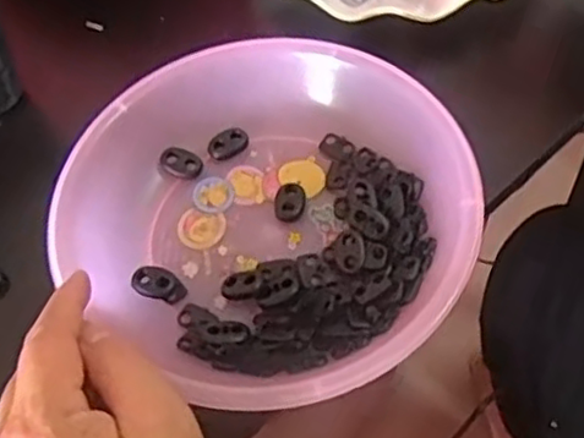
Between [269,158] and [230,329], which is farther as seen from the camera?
[269,158]

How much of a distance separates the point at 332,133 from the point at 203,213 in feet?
0.26

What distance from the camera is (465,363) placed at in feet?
3.48

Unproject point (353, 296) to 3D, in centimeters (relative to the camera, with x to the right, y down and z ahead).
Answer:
(2.8, 3.5, 35.8)

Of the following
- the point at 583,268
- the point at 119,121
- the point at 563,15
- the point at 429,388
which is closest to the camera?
the point at 119,121

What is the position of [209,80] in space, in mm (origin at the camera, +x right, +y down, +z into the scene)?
(-43, -73, 413)

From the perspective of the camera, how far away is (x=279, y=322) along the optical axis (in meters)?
0.36

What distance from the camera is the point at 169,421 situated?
0.29 meters

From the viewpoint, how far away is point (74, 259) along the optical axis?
1.180 feet

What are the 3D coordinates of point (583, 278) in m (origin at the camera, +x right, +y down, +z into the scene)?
(0.213, 0.043, 0.575)

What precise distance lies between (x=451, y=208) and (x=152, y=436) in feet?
0.55

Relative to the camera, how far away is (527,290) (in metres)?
0.62

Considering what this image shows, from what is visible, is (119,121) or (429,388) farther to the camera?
(429,388)

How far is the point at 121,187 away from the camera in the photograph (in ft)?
1.30

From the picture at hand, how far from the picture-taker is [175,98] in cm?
41.1

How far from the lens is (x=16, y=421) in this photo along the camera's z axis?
10.91 inches

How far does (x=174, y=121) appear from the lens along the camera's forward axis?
41.3 centimetres

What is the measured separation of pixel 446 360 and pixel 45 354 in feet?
2.74

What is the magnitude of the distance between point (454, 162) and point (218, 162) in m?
0.12

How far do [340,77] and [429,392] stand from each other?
72.1 centimetres

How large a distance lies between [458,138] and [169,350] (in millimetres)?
165

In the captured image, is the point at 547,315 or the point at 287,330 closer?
the point at 287,330

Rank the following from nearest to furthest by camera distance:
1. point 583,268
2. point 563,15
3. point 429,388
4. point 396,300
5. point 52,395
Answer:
point 52,395, point 396,300, point 563,15, point 583,268, point 429,388
